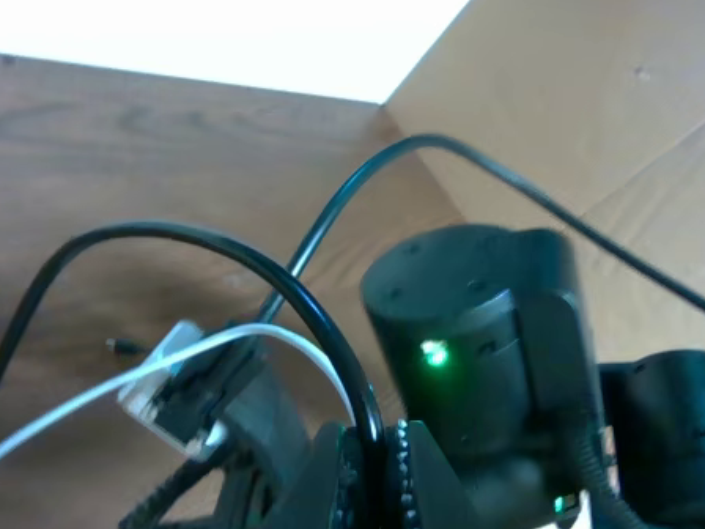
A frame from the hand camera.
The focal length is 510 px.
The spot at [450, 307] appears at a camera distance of 150 millimeters.
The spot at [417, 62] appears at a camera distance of 952 millimeters.
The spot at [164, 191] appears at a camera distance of 546 millimeters.
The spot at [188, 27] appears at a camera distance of 619 millimeters.
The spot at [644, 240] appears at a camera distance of 766 millimeters.
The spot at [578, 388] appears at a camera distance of 154 millimeters.
